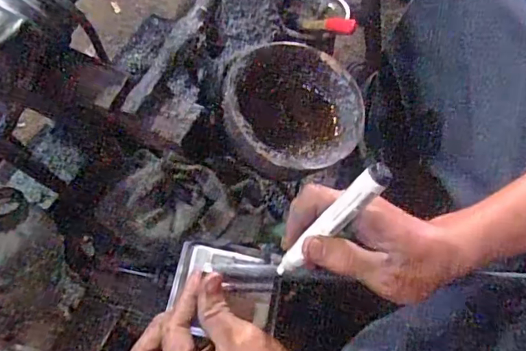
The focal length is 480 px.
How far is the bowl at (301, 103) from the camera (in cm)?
44.7
